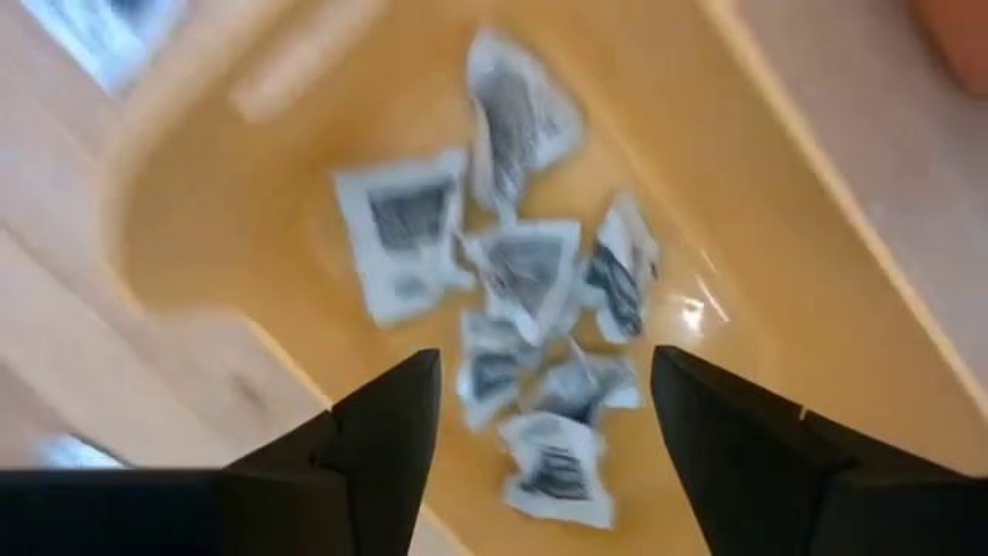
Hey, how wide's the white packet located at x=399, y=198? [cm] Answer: 4
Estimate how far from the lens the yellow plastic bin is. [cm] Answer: 15
